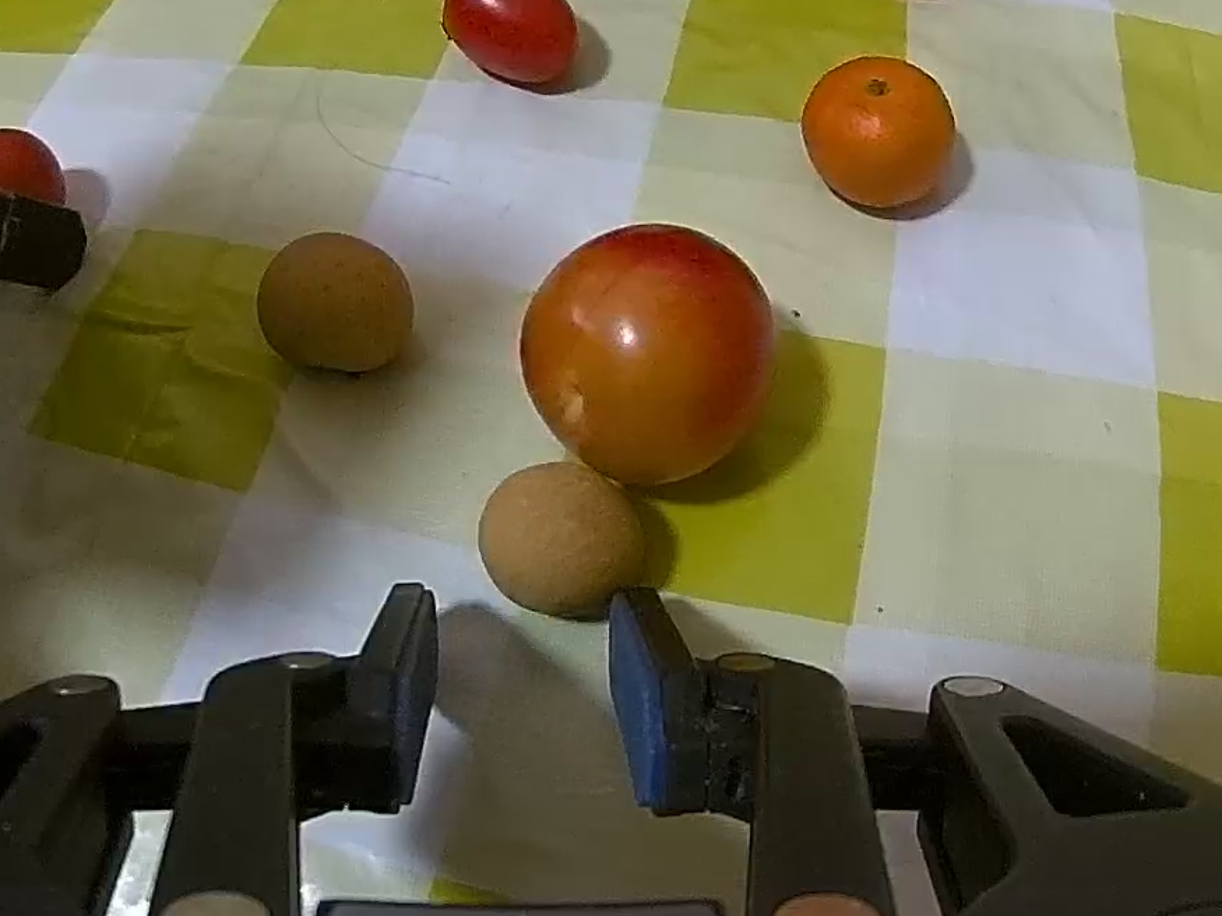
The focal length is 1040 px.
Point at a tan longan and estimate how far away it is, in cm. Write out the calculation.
Location: (563, 536)
Edges: (495, 587), (627, 494)
Span in pixels = √((627 − 495)² + (587 − 494)²) = 161 px
True span ≈ 2.6 cm
Distance = focal length × true span ÷ span in pixels = 1040 × 2.6 ÷ 161 = 16.8 cm
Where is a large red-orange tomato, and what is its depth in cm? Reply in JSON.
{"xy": [647, 352], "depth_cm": 16.0}
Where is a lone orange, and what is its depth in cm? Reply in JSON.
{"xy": [874, 131], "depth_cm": 19.7}
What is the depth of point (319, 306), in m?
0.194
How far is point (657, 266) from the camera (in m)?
0.164
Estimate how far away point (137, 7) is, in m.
0.283
